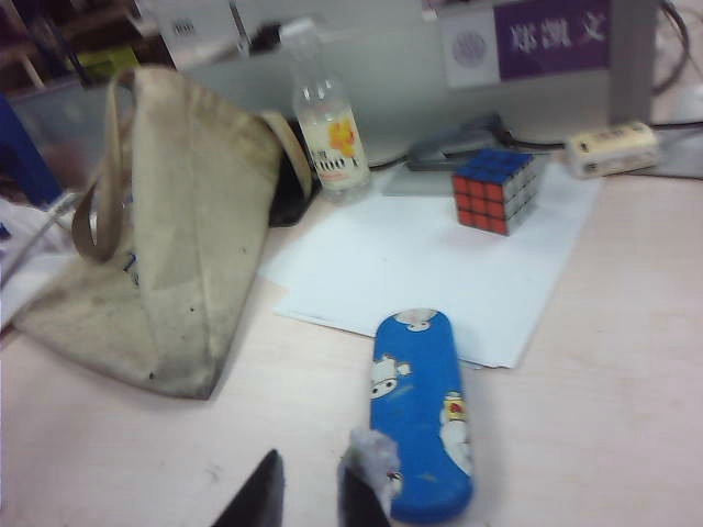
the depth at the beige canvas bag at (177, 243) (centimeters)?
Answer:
47.8 cm from the camera.
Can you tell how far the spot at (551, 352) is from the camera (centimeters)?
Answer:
Around 36.1 cm.
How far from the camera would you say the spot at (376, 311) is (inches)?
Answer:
Close to 17.6 in.
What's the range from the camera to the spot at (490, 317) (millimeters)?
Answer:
Close to 404 mm.
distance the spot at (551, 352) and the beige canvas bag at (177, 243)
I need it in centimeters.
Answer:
~34.3 cm
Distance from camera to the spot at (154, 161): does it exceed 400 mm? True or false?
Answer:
True.
